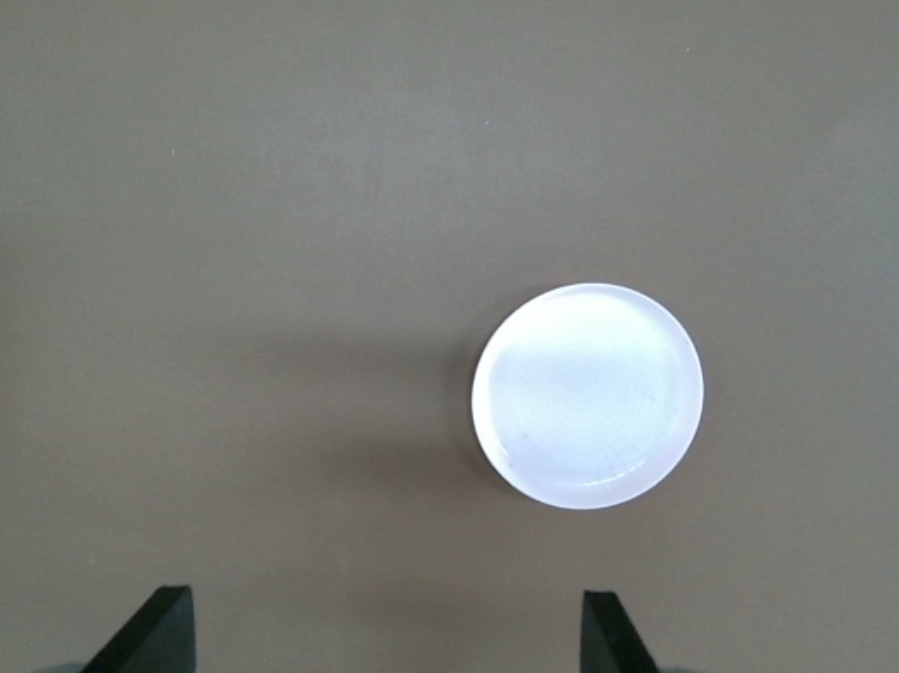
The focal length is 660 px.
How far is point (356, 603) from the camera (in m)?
0.58
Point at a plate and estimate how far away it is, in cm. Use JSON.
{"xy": [588, 388], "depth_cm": 54.2}
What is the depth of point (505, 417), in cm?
54.4
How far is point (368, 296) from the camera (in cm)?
52.8
